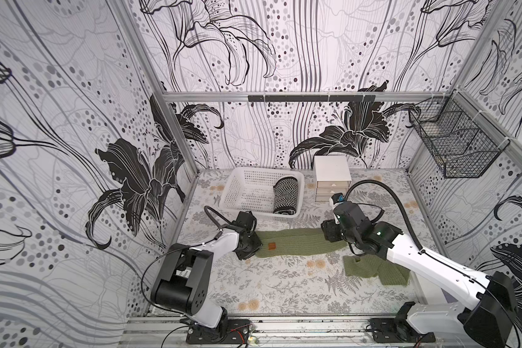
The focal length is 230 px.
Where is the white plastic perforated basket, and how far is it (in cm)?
(245, 191), 113.3 cm
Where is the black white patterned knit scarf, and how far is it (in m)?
(286, 188), 1.029 m
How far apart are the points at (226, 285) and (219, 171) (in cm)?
61.1
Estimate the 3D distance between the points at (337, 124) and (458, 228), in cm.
67.7
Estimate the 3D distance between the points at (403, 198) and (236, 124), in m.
0.884
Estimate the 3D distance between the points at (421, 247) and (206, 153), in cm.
105.2
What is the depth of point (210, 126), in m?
1.065
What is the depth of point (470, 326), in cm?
44.0
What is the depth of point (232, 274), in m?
0.881
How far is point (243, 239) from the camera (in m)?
0.690
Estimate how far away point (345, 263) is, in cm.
89.3
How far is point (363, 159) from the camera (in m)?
1.225
